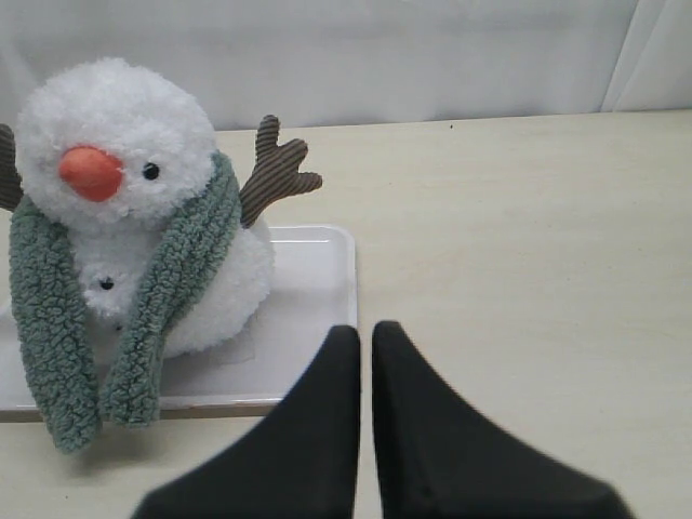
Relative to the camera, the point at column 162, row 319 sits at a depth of 280 mm.
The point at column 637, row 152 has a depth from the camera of 620 mm.
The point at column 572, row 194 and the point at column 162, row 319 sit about 428 mm from each other.
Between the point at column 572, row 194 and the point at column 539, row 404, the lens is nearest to the point at column 539, row 404.
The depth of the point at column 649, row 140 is 648 mm.
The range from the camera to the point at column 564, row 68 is 681 mm.
